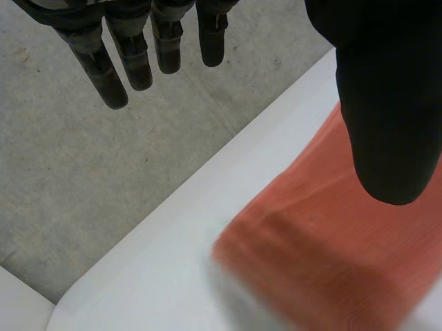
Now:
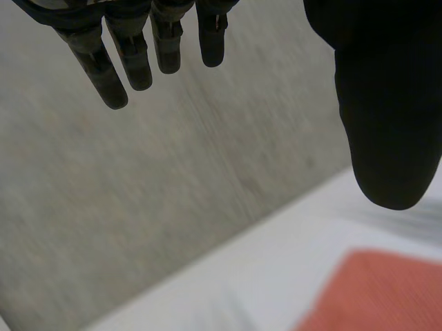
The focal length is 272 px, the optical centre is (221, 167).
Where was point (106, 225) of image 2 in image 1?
[83, 163]
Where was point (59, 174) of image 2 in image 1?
[17, 120]
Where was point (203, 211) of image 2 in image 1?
[179, 130]
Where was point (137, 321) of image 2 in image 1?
[138, 240]
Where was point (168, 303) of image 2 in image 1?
[163, 218]
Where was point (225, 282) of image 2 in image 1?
[213, 183]
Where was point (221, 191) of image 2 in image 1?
[192, 107]
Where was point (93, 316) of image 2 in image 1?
[97, 253]
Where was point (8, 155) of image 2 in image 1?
out of view
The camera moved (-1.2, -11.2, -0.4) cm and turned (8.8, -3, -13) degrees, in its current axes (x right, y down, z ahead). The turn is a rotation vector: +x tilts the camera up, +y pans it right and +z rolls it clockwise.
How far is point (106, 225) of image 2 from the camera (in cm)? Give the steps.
In image 1: (83, 163)
Lens distortion: small
With the camera's turn undone = (83, 163) rotated by (-8.8, 3, 13) degrees = (100, 175)
Shift in y = 175 - 225 = -50 px
Pixels from centre = 175 - 167 = 8 px
Depth = (focal length × move down - pixels from centre × move ahead) / shift = (272 × (-11.2) - 8 × (-0.4)) / (-50) = (-3046.4 - (-3.2)) / (-50) = -3043.2 / (-50) = 60.9 cm
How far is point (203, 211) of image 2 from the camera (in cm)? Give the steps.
In image 1: (179, 130)
Lens distortion: small
With the camera's turn undone = (179, 130) rotated by (-8.8, 3, 13) degrees = (198, 165)
Shift in y = 165 - 211 = -46 px
Pixels from centre = 165 - 167 = -2 px
Depth = (focal length × move down - pixels from centre × move ahead) / shift = (272 × (-11.2) - (-2) × (-0.4)) / (-46) = (-3046.4 - 0.8) / (-46) = -3047.2 / (-46) = 66.2 cm
